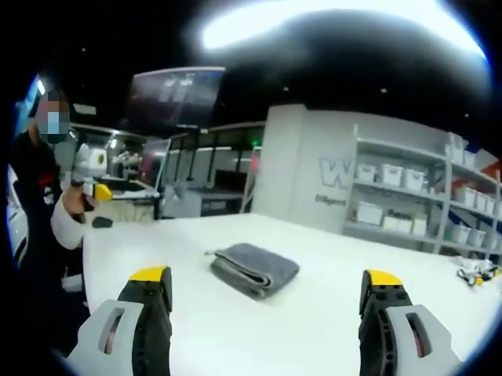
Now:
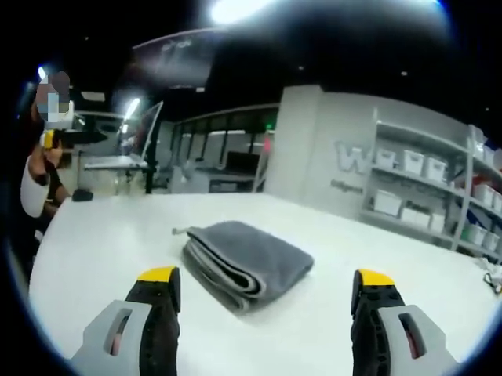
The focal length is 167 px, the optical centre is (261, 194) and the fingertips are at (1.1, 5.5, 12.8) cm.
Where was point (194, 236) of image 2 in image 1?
[220, 255]
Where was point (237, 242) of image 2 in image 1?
[249, 257]
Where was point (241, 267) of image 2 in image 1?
[256, 271]
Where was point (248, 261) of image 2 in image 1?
[259, 268]
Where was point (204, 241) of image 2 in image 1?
[228, 258]
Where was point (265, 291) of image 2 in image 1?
[273, 284]
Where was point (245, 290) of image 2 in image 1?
[262, 284]
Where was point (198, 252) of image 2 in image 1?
[226, 265]
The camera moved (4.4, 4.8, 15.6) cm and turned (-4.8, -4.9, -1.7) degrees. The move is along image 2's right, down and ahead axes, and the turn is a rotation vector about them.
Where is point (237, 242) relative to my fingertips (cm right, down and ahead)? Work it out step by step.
Same point in image 1: (249, 257)
Lens distortion: small
With the camera's turn undone = (249, 257) rotated by (4.8, 4.9, 1.7) degrees = (262, 241)
Shift in x = 262 − 237 = 25 px
Pixels from centre = 262 − 261 = 1 px
Depth = (focal length × move right − pixels from centre × move ahead) / shift = (167 × 4.4 − 1 × 15.6) / 25 = (734.8 − 15.6) / 25 = 719.2 / 25 = 28.8 cm
Right of the camera ≈ -4.3 cm
Down from the camera ≈ 8.7 cm
Offset = (right, down, depth) − fingertips = (-4.3, 8.7, 28.8) − (1.1, 5.5, 12.8) = (-5.4, 3.2, 16.0) cm
Is that point where the fingertips would close? no
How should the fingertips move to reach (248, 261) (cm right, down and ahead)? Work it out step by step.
Same point in image 1: (259, 268)
Lens distortion: small
With the camera's turn undone = (259, 268) rotated by (4.8, 4.9, 1.7) degrees = (271, 252)
Shift in x = 271 − 248 = 23 px
Pixels from centre = 271 − 261 = 10 px
Depth = (focal length × move right − pixels from centre × move ahead) / shift = (167 × 4.4 − 10 × 15.6) / 23 = (734.8 − 156) / 23 = 578.8 / 23 = 25.2 cm
Right of the camera ≈ -2.1 cm
Down from the camera ≈ 10.8 cm
Offset = (right, down, depth) − fingertips = (-2.1, 10.8, 25.2) − (1.1, 5.5, 12.8) = (-3.2, 5.3, 12.4) cm
Is that point where the fingertips would close? no
